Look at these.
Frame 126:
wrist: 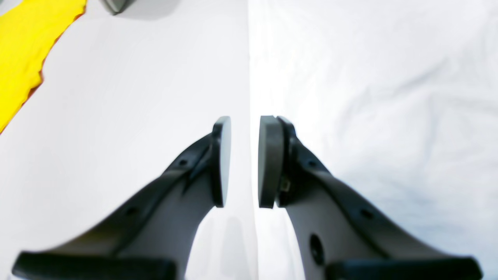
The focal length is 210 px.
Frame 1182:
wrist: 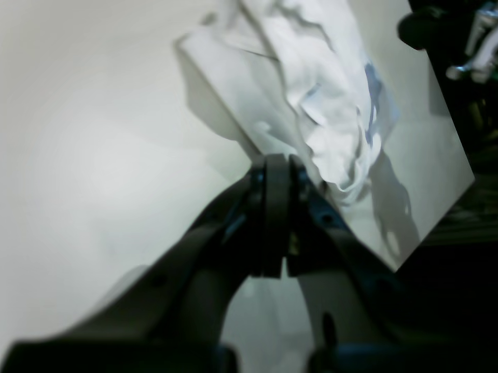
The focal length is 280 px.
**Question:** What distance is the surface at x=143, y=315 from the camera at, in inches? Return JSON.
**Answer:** {"estimate_in": 2.2}

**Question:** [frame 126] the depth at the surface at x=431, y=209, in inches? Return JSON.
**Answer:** {"estimate_in": 7.3}

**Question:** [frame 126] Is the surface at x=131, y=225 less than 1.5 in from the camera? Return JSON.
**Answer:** {"estimate": false}

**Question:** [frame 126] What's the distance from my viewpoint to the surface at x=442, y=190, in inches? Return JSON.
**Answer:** {"estimate_in": 7.5}

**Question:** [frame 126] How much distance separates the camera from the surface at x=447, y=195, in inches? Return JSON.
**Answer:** {"estimate_in": 7.4}

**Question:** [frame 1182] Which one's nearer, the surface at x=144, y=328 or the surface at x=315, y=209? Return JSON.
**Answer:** {"estimate": "surface at x=144, y=328"}

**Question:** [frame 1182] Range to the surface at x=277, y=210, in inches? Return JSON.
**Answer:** {"estimate_in": 3.8}

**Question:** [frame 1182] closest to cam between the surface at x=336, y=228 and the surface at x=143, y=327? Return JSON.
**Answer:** {"estimate": "surface at x=143, y=327"}

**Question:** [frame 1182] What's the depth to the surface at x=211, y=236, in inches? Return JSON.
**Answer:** {"estimate_in": 3.1}

